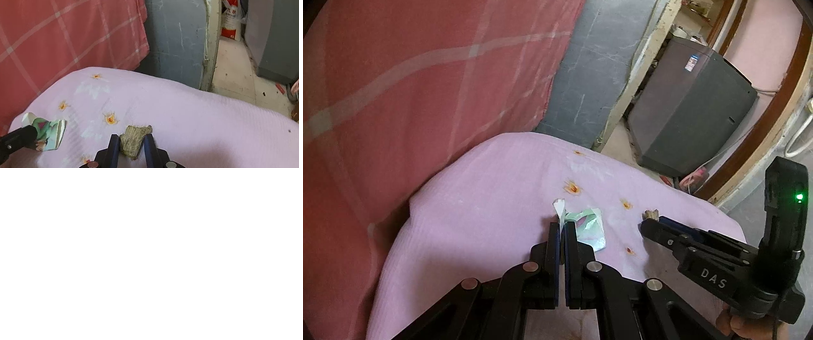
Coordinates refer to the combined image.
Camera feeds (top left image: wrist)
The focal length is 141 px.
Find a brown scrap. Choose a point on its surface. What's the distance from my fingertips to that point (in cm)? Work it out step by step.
Where the fingertips would meet: pixel (130, 140), depth: about 12.9 cm
Brown scrap: pixel (134, 139), depth: about 11.7 cm
Ahead = object depth - fingertip depth = 11.7 - 12.9 = -1.2 cm
Right of the fingertips: about 0.3 cm
Down from the fingertips: about -0.5 cm
Straight-line distance = sqrt(ahead^2 + right^2 + down^2) = sqrt((-1.2)^2 + 0.3^2 + (-0.5)^2) = 1.3 cm
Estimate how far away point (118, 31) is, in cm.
33.2
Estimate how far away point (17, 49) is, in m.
0.155
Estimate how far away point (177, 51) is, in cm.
53.4
